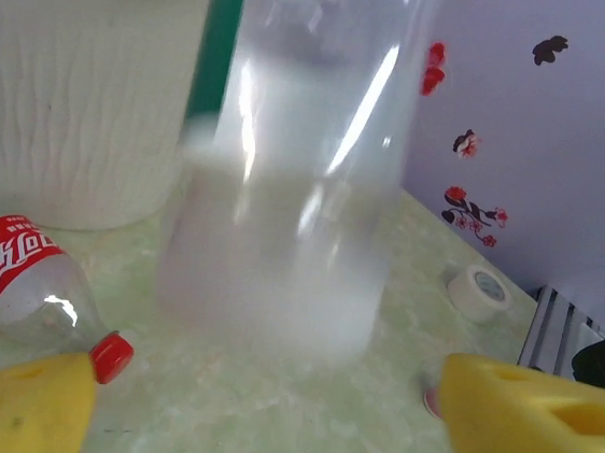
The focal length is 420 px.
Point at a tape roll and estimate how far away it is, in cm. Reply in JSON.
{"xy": [477, 292], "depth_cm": 50.4}
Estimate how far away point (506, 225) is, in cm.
67.3
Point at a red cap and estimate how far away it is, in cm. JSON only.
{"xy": [113, 353], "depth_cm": 26.9}
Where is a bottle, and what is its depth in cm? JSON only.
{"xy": [10, 269], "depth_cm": 26.6}
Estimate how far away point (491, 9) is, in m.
0.60
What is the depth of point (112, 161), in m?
0.33
